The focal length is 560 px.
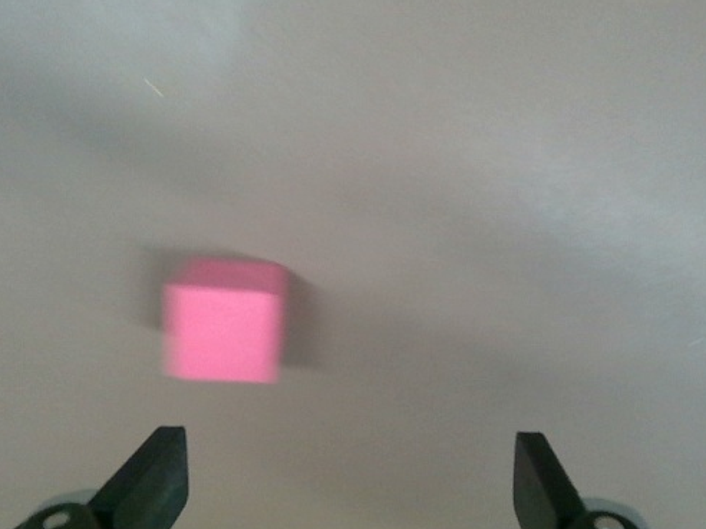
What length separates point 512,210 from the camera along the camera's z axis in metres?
0.385

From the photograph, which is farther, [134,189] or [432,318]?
[432,318]

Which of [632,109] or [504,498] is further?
[504,498]

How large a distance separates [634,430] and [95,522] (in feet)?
1.448

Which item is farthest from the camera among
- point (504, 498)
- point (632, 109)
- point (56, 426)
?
point (504, 498)

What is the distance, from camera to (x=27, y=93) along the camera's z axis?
0.354 m

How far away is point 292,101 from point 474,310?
0.195 metres

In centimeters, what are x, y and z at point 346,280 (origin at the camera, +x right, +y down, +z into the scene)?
(-0.4, 1.1, 39.6)

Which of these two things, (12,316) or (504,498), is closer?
(12,316)

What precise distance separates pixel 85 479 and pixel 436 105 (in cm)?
37.9

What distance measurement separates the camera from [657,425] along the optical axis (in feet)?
1.443

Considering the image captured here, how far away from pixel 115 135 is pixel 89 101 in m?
0.025

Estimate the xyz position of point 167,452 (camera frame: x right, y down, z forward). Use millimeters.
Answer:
(-46, 46, 140)

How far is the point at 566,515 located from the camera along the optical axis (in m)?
0.113

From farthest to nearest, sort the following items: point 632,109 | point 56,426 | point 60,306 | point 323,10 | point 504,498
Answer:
point 504,498 → point 56,426 → point 60,306 → point 632,109 → point 323,10

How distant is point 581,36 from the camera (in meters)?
0.352

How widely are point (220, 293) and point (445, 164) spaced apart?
17.0cm

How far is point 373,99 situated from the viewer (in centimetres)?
36.1

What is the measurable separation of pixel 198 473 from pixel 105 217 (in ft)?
0.677

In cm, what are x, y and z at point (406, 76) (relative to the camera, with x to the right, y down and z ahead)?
(3.5, -12.2, 35.7)

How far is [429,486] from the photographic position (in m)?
0.448

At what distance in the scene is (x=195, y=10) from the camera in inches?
13.49

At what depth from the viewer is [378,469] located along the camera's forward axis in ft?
1.448
